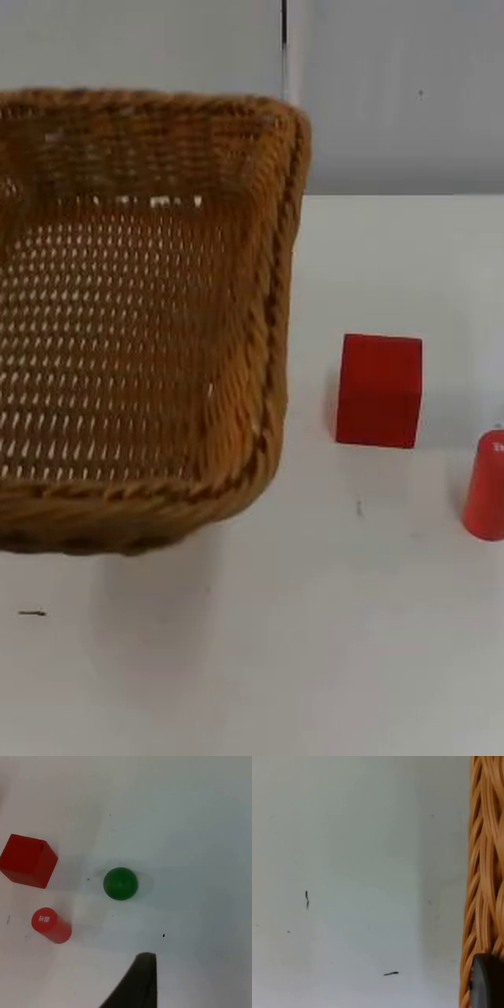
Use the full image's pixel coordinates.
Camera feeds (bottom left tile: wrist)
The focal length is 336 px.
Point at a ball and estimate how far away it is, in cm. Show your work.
Pixel: (121, 883)
Opposite edges: (103, 884), (138, 884)
Size in pixels = 138 − 103 = 35 px
Real size ≈ 4.4 cm
Distance from the camera = focal length × real size / size in pixels = 336 × 4.4 / 35 = 42.2 cm
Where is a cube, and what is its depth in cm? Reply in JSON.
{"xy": [27, 860], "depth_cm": 42.2}
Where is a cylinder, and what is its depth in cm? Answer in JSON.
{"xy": [51, 925], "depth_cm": 37.7}
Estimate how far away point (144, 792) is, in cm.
52.4
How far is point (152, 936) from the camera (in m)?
0.43
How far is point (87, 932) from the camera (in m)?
0.43
